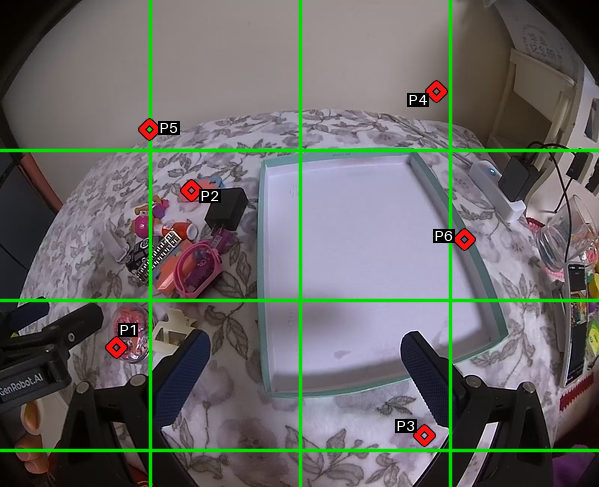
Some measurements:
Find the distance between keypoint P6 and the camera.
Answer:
21.8 cm
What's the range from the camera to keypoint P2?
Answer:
30.8 cm
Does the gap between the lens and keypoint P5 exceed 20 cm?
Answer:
yes
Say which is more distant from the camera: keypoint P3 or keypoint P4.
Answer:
keypoint P4
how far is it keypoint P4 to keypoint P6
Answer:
42.3 cm
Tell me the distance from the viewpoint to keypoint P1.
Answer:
18.8 cm
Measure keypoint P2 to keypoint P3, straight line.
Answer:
41.8 cm
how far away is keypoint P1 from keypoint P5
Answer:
66.8 cm
